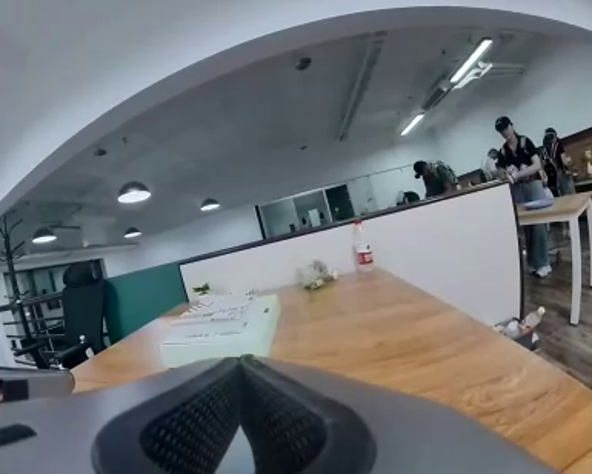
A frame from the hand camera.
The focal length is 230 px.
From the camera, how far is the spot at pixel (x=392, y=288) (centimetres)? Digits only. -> 71.5
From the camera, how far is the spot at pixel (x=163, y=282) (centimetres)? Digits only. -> 113.0
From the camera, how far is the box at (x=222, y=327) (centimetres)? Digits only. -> 44.4
